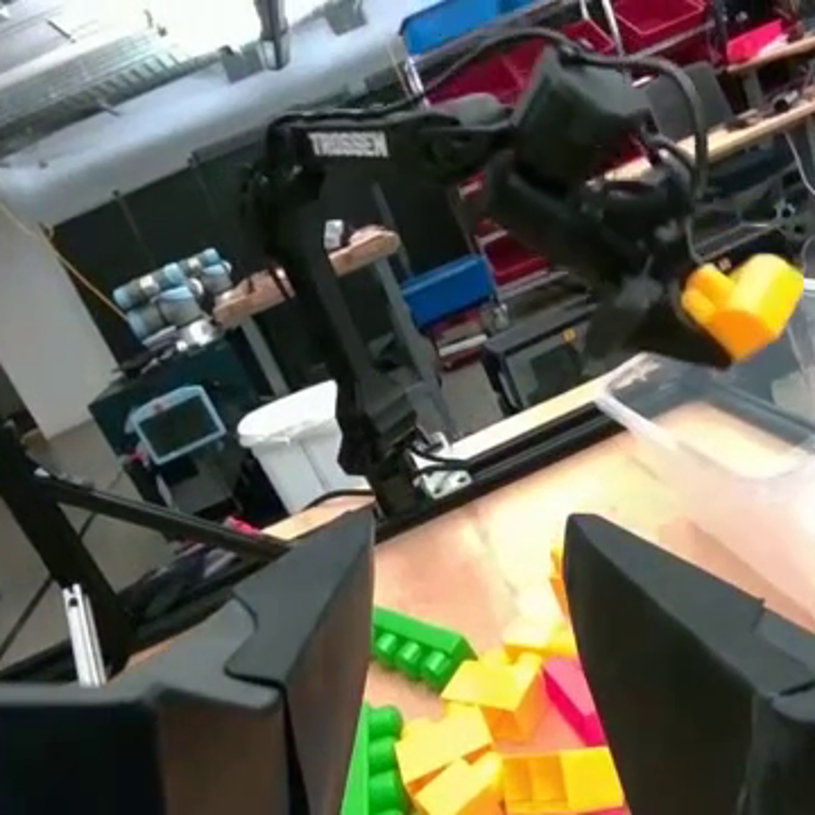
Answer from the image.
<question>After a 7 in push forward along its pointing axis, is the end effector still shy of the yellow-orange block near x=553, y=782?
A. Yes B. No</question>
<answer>A</answer>
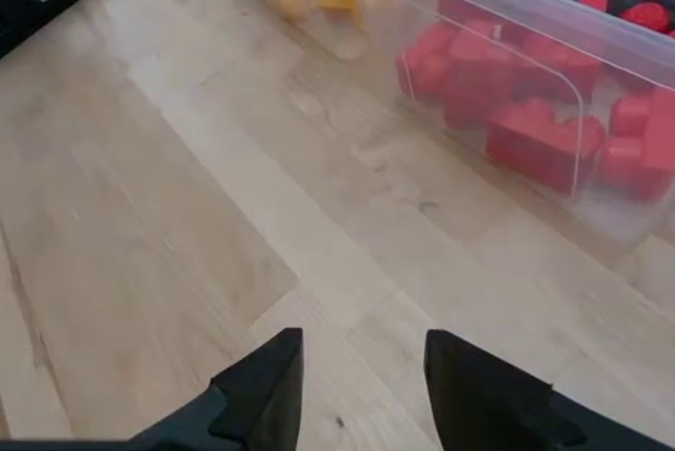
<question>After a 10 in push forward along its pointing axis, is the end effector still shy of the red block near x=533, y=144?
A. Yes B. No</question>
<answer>B</answer>
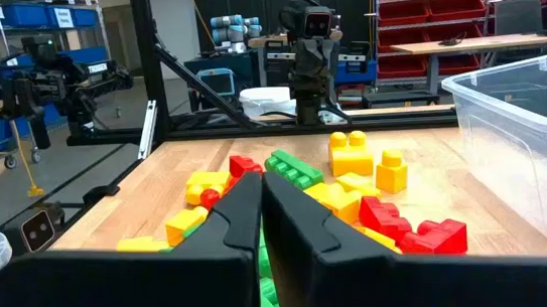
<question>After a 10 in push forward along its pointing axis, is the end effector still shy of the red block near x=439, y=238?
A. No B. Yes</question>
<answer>A</answer>
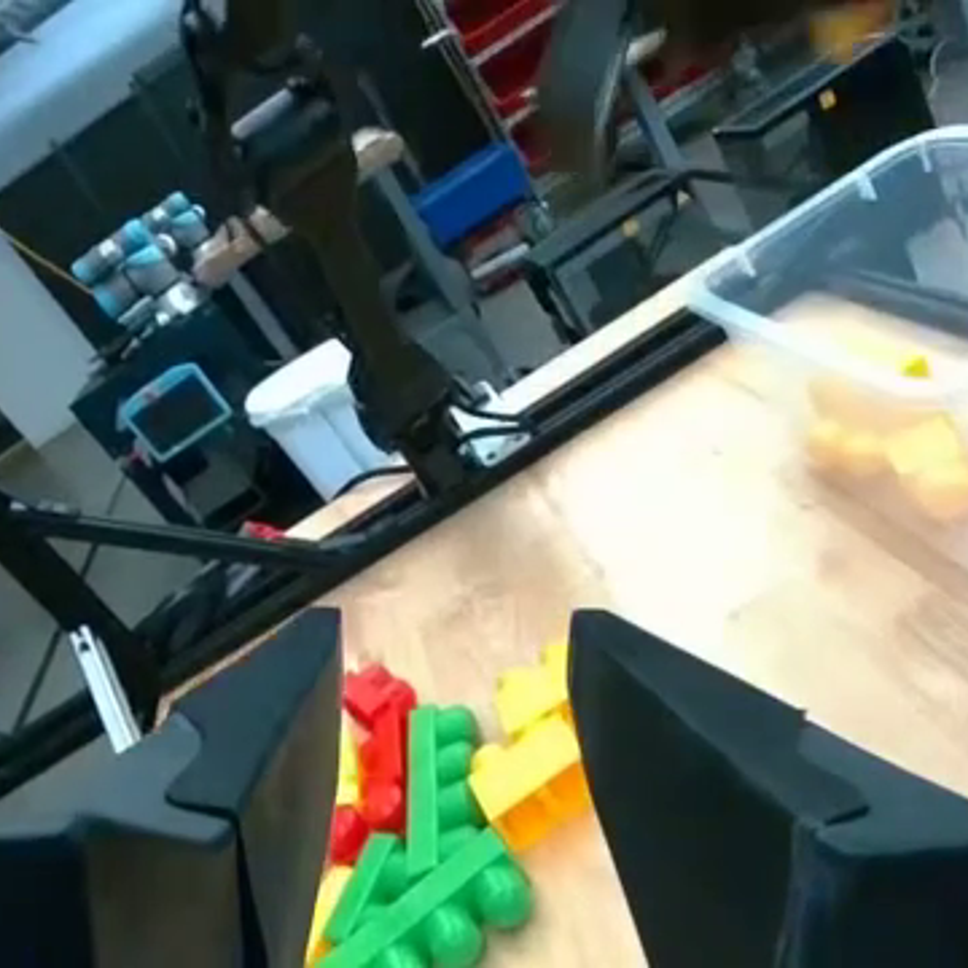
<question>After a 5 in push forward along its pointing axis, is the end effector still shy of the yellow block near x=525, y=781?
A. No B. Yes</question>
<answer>B</answer>
